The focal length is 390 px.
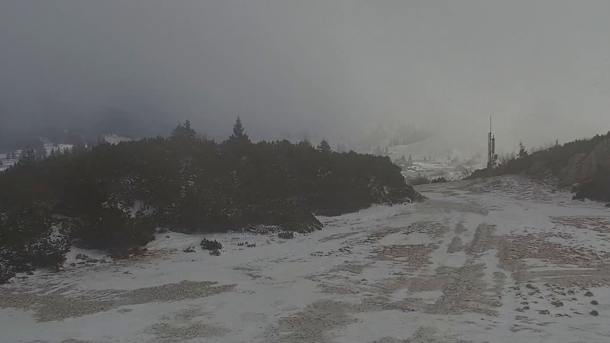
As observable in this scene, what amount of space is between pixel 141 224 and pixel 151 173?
2546 millimetres

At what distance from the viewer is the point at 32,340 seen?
7259 millimetres

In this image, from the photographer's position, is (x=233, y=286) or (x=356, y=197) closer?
(x=233, y=286)

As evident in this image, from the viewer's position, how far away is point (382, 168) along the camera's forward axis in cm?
2405

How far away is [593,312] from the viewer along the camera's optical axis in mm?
8009

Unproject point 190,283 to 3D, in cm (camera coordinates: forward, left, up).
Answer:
(1072, 313, -309)

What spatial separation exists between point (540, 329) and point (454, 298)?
215 centimetres

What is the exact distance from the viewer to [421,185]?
113ft

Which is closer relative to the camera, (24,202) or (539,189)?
(24,202)

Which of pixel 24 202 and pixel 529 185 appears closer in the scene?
pixel 24 202

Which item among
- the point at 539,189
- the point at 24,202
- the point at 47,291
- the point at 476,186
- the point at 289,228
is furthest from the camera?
the point at 476,186

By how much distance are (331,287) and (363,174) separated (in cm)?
1287

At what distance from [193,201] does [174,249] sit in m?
2.38

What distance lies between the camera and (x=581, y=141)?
3012 centimetres

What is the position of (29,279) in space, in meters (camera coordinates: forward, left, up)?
(10.94, 7.67, -3.01)

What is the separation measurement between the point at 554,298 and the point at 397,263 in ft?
14.7

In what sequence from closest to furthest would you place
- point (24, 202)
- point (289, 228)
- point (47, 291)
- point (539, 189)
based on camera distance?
point (47, 291)
point (24, 202)
point (289, 228)
point (539, 189)

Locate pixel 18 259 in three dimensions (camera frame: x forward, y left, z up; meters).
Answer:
(11.31, 8.23, -2.56)

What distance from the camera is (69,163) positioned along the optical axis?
50.2ft

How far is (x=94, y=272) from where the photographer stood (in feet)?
38.4

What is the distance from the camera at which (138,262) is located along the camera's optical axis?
41.3 ft

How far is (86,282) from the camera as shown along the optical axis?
10809mm

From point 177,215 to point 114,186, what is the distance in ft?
8.25
